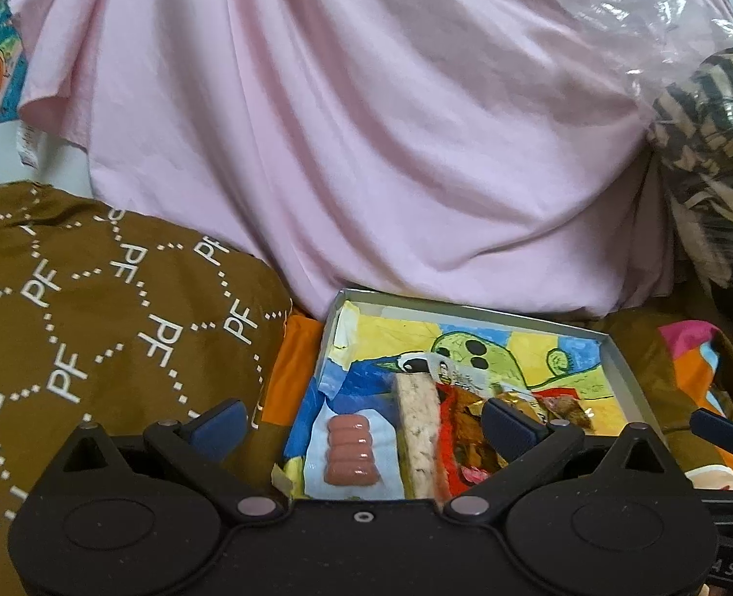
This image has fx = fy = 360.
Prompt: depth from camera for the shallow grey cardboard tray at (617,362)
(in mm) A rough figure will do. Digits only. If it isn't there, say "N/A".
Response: 362

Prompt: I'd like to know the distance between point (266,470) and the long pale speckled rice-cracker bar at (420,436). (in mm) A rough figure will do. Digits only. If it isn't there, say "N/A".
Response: 117

